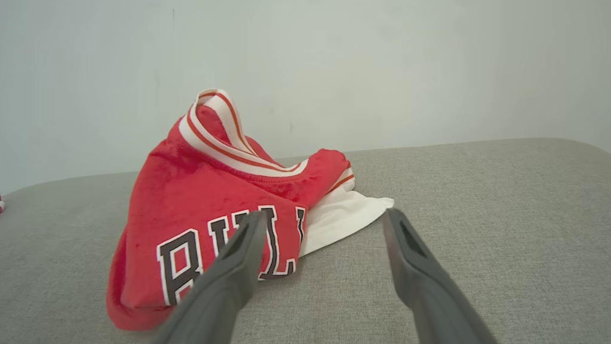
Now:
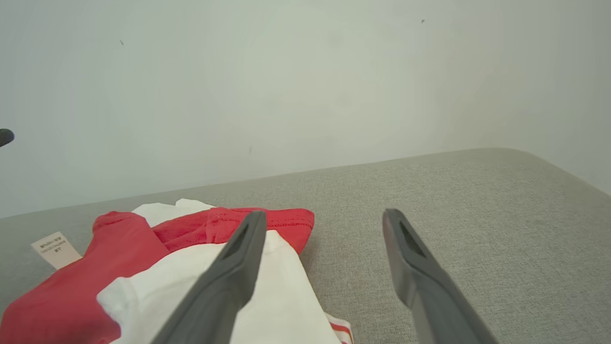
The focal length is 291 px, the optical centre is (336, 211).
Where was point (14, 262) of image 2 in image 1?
[67, 223]
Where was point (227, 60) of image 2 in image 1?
[276, 33]
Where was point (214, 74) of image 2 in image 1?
[261, 47]
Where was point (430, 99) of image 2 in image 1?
[486, 83]
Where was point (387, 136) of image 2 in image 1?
[435, 121]
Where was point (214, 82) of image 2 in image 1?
[261, 55]
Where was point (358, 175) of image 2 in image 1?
[409, 158]
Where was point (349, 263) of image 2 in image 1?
hidden
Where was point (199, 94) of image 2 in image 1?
[245, 68]
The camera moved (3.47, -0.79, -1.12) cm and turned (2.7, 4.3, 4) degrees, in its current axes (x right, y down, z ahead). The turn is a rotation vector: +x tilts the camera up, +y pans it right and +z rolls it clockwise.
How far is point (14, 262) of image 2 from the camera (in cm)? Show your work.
Same point in image 1: (67, 223)
Lens distortion: too large to triangulate
Depth ~ 33.5 cm
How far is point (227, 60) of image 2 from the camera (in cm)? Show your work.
Same point in image 1: (276, 33)
Lens distortion: small
With the camera's turn undone = (276, 33) rotated by (-2.7, -4.3, -4) degrees = (243, 53)
Parallax in x = 243 - 227 = 16 px
Pixels from centre = 243 - 336 = -93 px
Depth = (focal length * move right - pixels from centre * move ahead) / parallax = (291 * 3.47 - (-93) * (-1.12)) / 16 = (1009.77 - 104.16) / 16 = 905.61 / 16 = 56.6 cm
